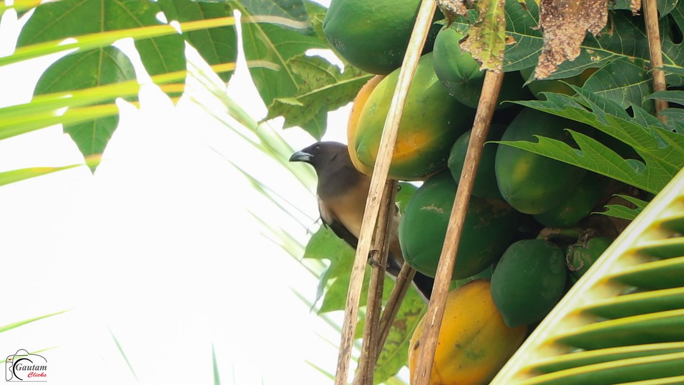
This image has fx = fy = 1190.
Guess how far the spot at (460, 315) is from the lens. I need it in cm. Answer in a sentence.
In camera coordinates, the spot at (460, 315) has a depth of 65.1 cm.
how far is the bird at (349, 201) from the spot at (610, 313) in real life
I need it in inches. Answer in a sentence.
In the real scene, the spot at (610, 313) and the bird at (349, 201) are separated by 28.5 in, point to point.
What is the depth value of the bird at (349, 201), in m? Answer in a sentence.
The bird at (349, 201) has a depth from the camera of 1.204 m.
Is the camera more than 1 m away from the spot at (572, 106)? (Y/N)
N
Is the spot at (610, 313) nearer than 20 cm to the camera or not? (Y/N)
N
